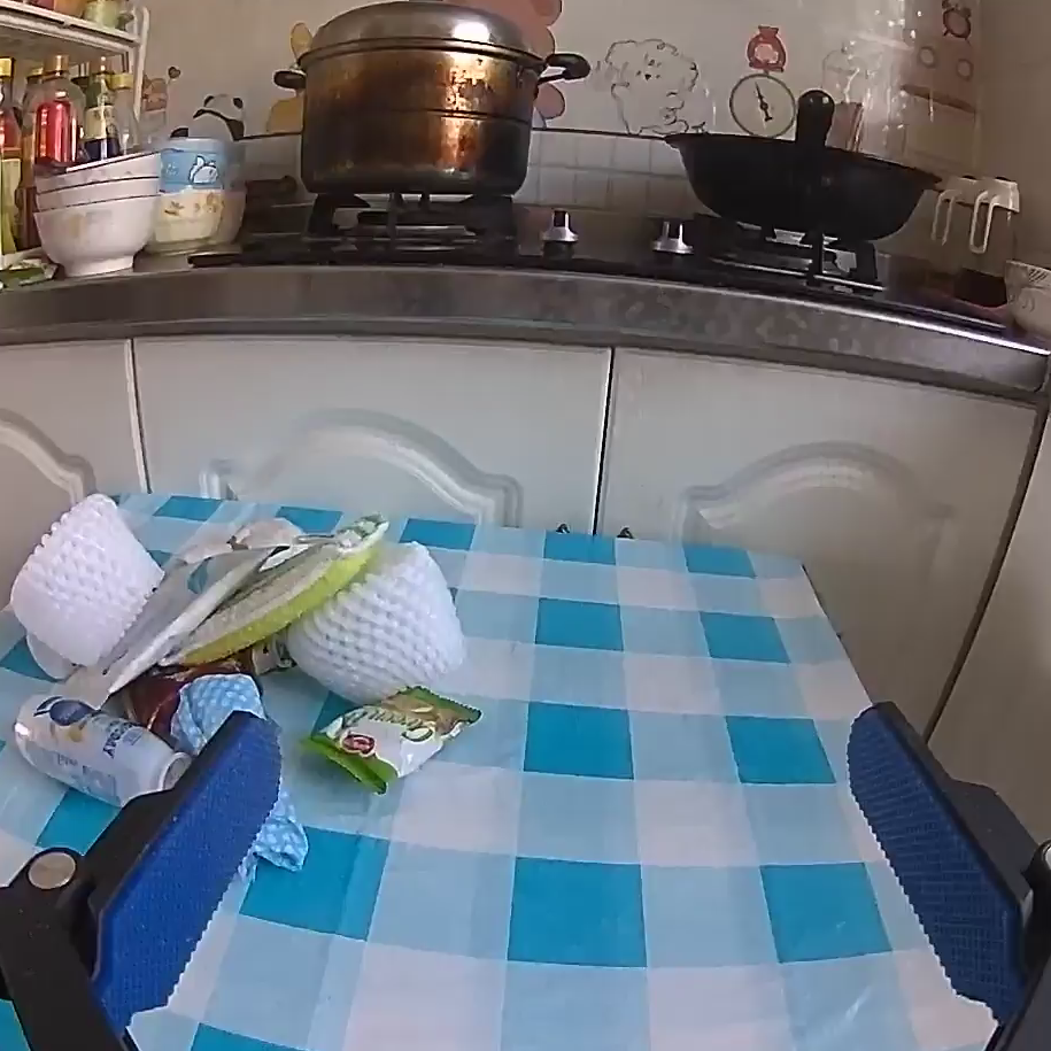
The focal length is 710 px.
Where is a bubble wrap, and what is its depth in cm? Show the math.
Pixel: (389, 631)
Edges: (346, 588), (427, 686)
Size in the image = sqrt((427 - 346)^2 + (686 - 588)^2) = 127 px
True size ≈ 6.6 cm
Depth = focal length * true size / size in the image = 710 * 6.6 / 127 = 36.9 cm
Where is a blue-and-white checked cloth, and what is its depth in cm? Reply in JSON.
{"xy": [612, 983], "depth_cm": 23.6}
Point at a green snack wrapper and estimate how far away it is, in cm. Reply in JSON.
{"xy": [383, 740], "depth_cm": 31.7}
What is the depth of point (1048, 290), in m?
0.569
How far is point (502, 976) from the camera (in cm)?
23.5
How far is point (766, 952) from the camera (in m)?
0.252
